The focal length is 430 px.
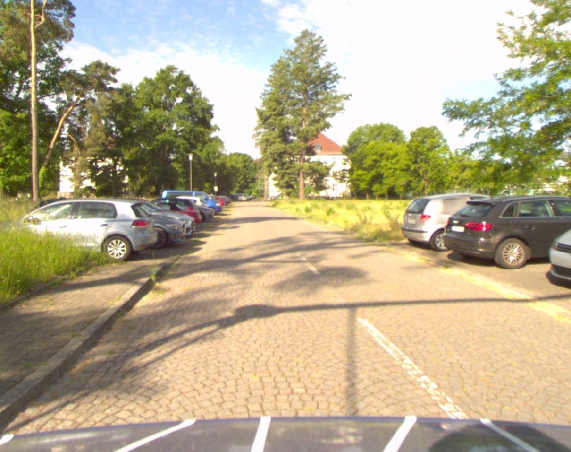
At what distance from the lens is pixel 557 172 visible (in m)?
12.5

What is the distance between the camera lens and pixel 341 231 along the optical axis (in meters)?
18.8

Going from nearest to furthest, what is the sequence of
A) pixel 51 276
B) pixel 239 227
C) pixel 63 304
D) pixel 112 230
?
1. pixel 63 304
2. pixel 51 276
3. pixel 112 230
4. pixel 239 227

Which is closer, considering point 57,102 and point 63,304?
point 63,304

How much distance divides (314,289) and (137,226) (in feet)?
15.6

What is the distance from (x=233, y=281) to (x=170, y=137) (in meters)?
73.6

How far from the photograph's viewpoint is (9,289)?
5.83 meters

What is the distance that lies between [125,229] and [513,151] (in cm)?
1204

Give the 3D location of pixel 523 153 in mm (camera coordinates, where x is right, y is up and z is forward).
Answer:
(8158, 2517, 15093)

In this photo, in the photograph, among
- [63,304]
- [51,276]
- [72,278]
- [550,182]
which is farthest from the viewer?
[550,182]

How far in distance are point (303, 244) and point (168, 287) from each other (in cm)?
652

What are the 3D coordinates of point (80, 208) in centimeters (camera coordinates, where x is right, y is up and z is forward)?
(-481, 42, 982)

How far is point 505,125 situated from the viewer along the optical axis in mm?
14189

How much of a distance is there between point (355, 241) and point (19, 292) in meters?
11.0

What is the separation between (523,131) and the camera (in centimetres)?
1433

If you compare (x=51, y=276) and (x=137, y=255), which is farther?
(x=137, y=255)

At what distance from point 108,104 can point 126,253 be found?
50008 mm

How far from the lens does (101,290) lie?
284 inches

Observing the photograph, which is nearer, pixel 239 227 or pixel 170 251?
pixel 170 251

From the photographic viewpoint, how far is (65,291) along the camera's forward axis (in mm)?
6968

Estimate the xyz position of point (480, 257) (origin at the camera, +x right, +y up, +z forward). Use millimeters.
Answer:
(3862, -613, 8790)

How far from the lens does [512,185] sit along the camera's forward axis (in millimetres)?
13470

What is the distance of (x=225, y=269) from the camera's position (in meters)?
9.62
